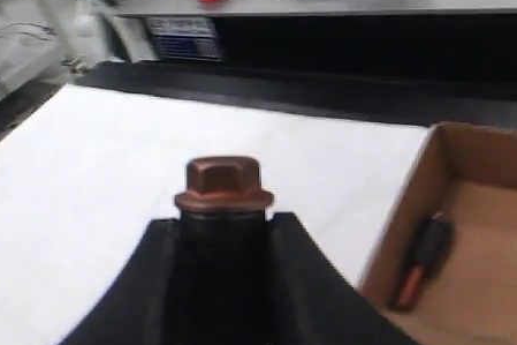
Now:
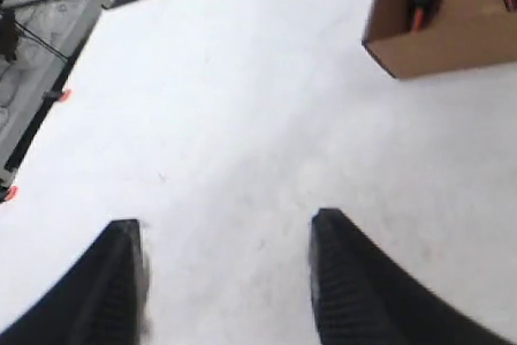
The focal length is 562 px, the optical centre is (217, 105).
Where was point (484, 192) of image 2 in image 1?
out of view
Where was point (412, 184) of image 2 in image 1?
out of view
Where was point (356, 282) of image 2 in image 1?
on the gripper
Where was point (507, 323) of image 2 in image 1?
out of view
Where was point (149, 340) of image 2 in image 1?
out of view
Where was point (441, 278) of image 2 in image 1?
out of view
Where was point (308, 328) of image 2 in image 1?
out of view
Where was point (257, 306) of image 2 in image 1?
out of view
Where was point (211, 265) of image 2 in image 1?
out of view
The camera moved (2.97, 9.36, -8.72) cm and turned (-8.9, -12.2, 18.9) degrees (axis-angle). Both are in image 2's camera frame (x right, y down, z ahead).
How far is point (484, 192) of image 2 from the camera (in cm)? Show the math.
In image 1: out of view, so can't triangulate
Depth ≈ 32.6 cm
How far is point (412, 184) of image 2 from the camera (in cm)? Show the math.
In image 1: out of view, so can't triangulate
Depth ≈ 35.9 cm
